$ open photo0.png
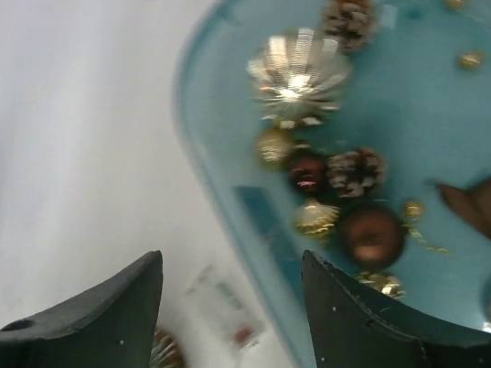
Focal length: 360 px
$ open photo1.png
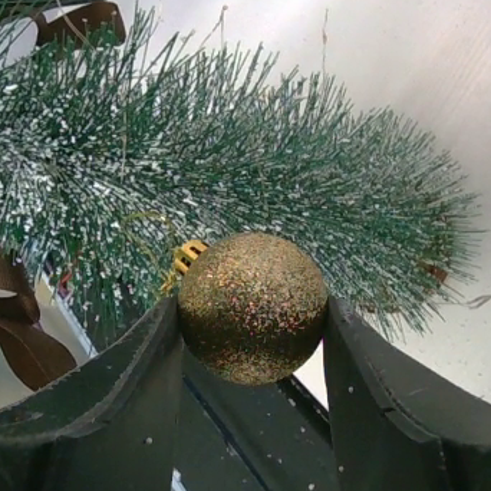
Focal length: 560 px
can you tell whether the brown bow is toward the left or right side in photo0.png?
Right.
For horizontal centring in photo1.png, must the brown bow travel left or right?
Right.
